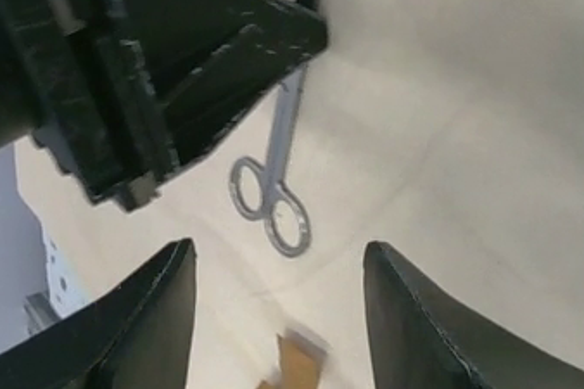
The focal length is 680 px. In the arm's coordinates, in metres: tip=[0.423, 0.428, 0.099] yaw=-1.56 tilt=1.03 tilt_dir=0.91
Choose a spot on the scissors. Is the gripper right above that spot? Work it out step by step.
Scissors: pixel (268, 172)
Where the gripper would land: (494, 187)
Error right in the picture ≈ -0.109 m
Error up in the picture ≈ -0.023 m, after correcting for the viewing angle (in raw pixels, the point is above the landing spot)
Picture right, in the arm's axes = (cos(yaw), sin(yaw)) = (cos(-1.56), sin(-1.56)) = (0.011, -1.000)
Picture up, in the arm's axes = (-sin(yaw), cos(yaw)) = (1.000, 0.011)
Move = error right × picture right + error up × picture up = -0.109 × (0.011, -1.000) + (-0.023) × (1.000, 0.011) = (-0.024, 0.109) m
Goal = tip + move = (0.423, 0.428) + (-0.024, 0.109) = (0.399, 0.537) m
Length of the move = √((-0.024)² + 0.109²) = 0.112 m
Lined up (within 0.02 m)? 0.112 ≥ 0.02, so no
